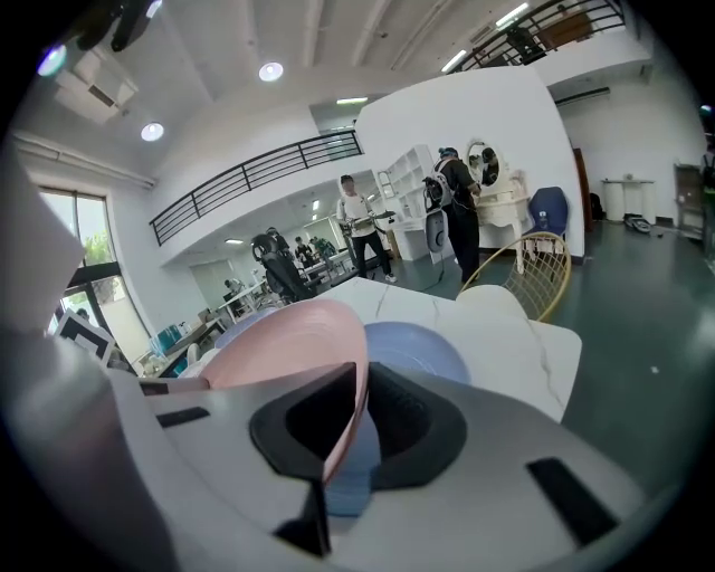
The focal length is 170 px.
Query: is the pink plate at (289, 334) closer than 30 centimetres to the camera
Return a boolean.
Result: True
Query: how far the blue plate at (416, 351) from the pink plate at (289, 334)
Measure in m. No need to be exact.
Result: 0.17 metres
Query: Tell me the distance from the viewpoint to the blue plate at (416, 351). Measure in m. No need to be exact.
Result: 0.22 metres
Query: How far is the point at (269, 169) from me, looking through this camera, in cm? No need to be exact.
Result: 337 centimetres
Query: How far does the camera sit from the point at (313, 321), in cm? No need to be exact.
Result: 16 centimetres
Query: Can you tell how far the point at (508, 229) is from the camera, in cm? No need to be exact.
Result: 163 centimetres
